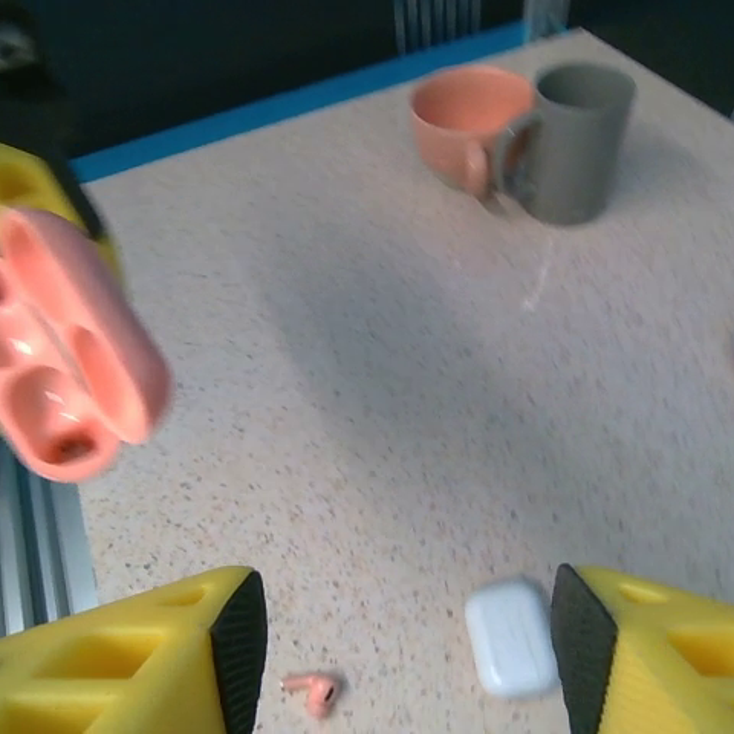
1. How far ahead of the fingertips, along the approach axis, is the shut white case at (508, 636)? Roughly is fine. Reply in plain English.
The shut white case lies ahead of the gripper tips, along the gripper axis, by 157 mm.
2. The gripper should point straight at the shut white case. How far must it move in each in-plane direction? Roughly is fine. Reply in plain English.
To point right at the shut white case, I need to shift 56 mm right and 197 mm down.
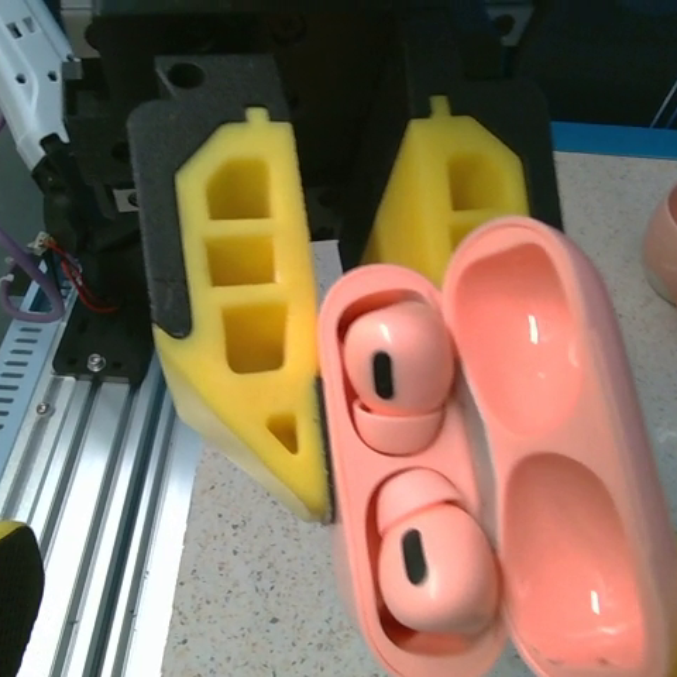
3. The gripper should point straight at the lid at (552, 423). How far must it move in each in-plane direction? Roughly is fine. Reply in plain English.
To point right at the lid at (552, 423), I need to shift 29 mm right and 34 mm up.
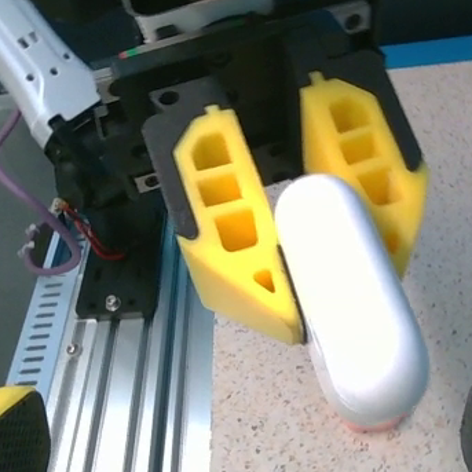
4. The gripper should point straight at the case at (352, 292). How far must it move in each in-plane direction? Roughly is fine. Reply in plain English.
To point right at the case at (352, 292), I need to shift 21 mm right and 6 mm up.
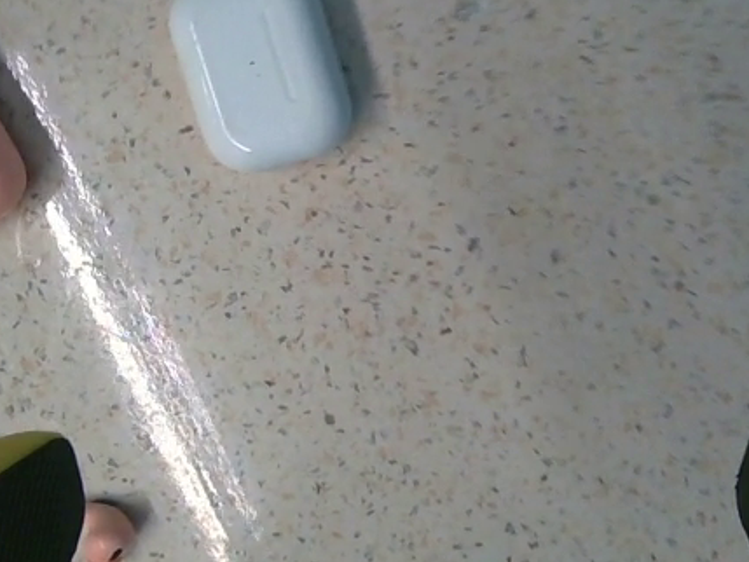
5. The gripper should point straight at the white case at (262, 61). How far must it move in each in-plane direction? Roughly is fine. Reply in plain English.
To point right at the white case, I need to shift 40 mm left and 25 mm up.
